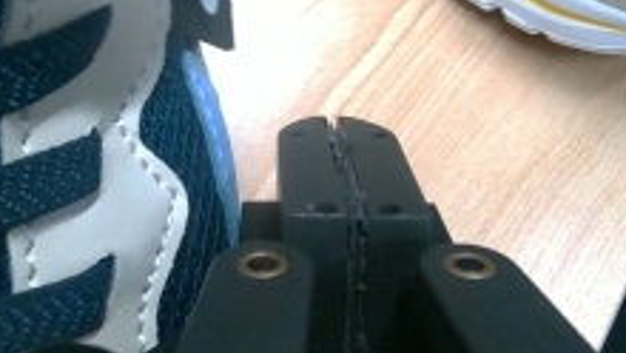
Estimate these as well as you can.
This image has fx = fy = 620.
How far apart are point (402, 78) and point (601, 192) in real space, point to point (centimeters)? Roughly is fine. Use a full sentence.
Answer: Point (601, 192) lies at a distance from point (402, 78) of about 6 cm.
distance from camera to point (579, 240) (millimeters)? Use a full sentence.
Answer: Relative to the camera, point (579, 240) sits at a depth of 159 mm.
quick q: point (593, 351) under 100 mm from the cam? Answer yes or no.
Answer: Yes
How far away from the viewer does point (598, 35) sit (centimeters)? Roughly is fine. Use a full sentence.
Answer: Point (598, 35) is at a depth of 16 cm.
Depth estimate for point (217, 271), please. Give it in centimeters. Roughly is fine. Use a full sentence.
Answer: The camera is separated from point (217, 271) by 7 cm.
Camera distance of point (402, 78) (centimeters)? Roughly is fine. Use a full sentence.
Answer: The depth of point (402, 78) is 16 cm.
